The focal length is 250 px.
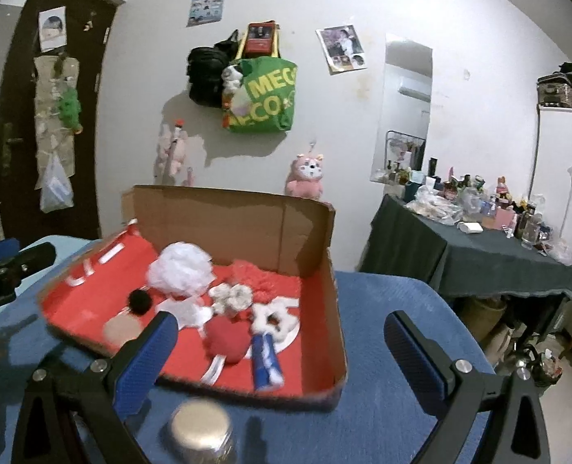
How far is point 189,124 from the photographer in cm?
121.4

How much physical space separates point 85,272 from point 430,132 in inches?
60.23

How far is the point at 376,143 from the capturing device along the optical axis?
1.206 meters

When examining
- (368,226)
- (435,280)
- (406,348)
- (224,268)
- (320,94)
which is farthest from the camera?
(368,226)

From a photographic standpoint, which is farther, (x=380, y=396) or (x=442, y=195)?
(x=442, y=195)

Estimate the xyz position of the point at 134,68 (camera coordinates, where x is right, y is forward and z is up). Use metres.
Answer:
(-0.920, 1.084, 1.020)

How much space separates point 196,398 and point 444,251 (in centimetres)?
75.5

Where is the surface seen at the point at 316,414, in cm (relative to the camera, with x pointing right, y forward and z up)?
(3.0, 19.5, -17.7)

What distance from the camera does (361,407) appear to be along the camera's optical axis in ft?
0.665

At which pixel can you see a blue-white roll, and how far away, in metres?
(267, 359), 0.238 metres

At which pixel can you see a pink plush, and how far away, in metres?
(307, 176), 1.194 metres

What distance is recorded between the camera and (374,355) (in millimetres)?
278

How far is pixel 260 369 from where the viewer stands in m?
0.228

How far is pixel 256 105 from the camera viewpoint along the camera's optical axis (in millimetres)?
1026

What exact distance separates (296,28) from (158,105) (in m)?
0.876

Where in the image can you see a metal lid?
[202,435]

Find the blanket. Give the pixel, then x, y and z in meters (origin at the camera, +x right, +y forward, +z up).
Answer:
(381,427), at (0.097, 0.179, -0.192)

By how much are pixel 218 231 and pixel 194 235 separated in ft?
0.153

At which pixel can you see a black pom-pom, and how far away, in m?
[139, 301], 0.281 m

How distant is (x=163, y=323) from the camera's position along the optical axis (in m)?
0.091

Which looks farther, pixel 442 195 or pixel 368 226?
pixel 368 226

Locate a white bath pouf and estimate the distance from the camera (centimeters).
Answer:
(179,270), 31.3 centimeters

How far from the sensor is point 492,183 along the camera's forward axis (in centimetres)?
119.4
